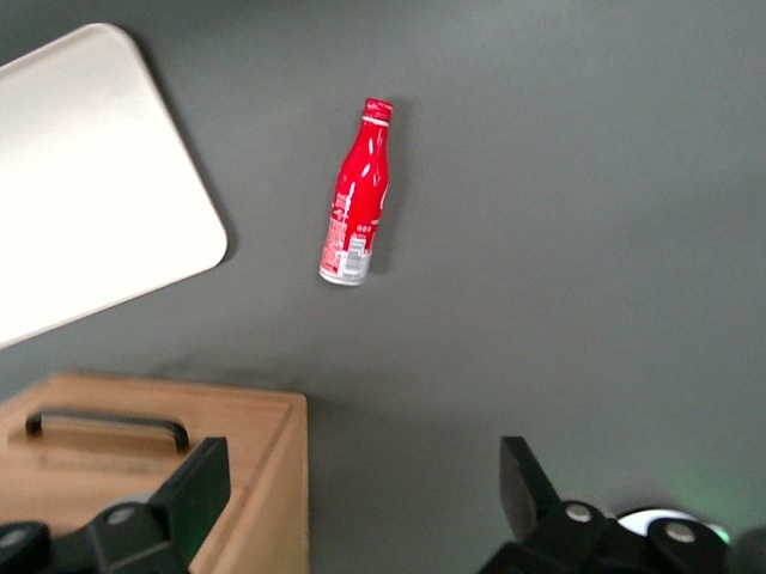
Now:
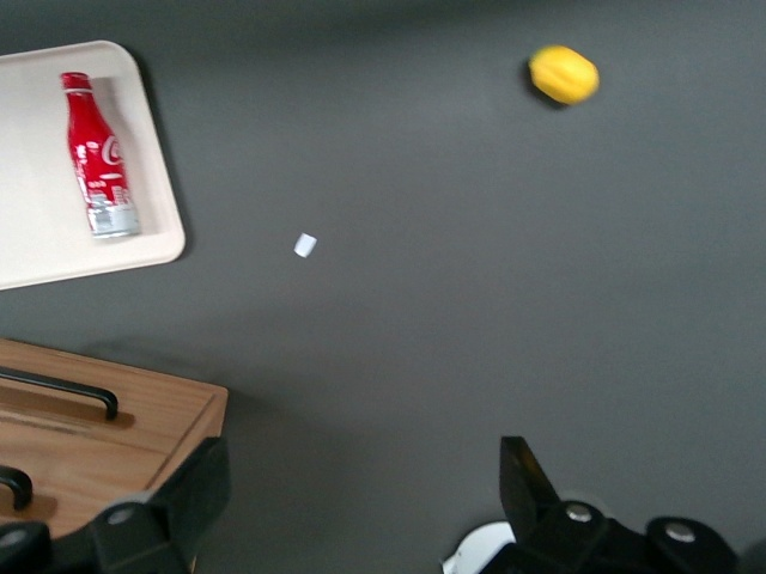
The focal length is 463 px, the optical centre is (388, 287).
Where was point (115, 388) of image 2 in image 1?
[186, 414]
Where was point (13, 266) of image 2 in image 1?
[65, 297]
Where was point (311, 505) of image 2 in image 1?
[421, 510]
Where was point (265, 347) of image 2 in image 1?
[338, 344]
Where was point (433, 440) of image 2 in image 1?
[553, 425]
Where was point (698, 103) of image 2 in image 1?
out of view
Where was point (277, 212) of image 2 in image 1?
[323, 185]
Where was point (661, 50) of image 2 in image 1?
out of view
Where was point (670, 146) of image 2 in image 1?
out of view
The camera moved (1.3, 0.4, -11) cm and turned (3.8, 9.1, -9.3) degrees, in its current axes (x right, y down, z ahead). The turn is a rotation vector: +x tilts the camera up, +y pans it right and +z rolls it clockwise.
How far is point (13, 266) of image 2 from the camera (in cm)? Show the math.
Match in image 1: (65, 297)
Lens distortion: small
Without the rotation = (65, 297) rotated by (-3.8, -9.1, 9.3) degrees = (-58, 265)
Disparity in x = -58 − 13 = -71 px
Pixels from centre = -58 − 388 = -446 px
Depth = (focal length × move right − pixels from centre × move ahead) ÷ disparity = (463 × 1.3 − (-446) × (-11)) ÷ (-71) = (601.9 − 4906) ÷ (-71) = -4304.1 ÷ (-71) = 60.6 cm
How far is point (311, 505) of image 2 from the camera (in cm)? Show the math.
Match in image 1: (421, 510)
Lens distortion: small
Without the rotation = (421, 510) rotated by (-3.8, -9.1, 9.3) degrees = (307, 547)
Disparity in y = 547 − 505 = 42 px
Pixels from centre = 547 − 287 = 260 px
Depth = (focal length × move down − pixels from centre × move ahead) ÷ disparity = (463 × 0.4 − 260 × (-11)) ÷ 42 = (185.2 − (-2860)) ÷ 42 = 3045.2 ÷ 42 = 72.5 cm
